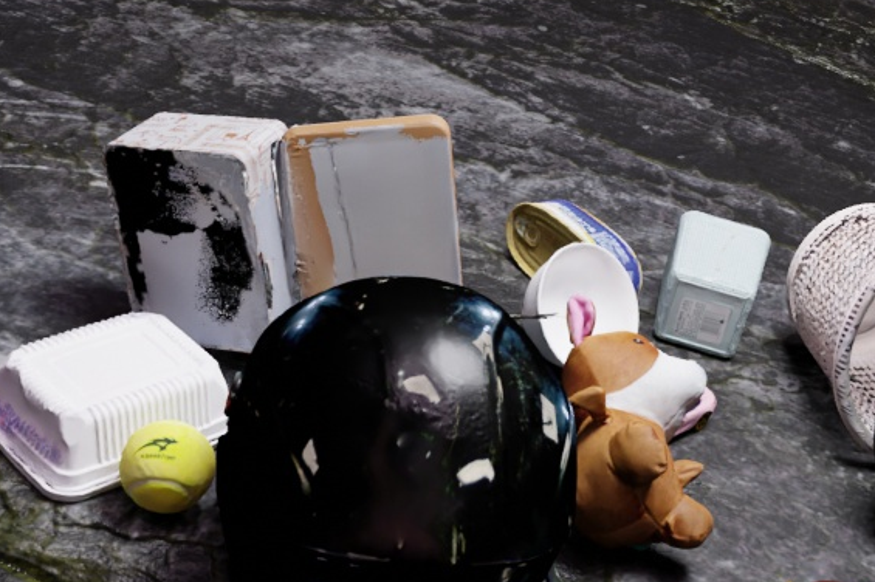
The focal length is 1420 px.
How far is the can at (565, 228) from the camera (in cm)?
135.0
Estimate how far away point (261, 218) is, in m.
1.07
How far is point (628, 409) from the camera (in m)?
1.01
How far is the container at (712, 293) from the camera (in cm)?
133.9
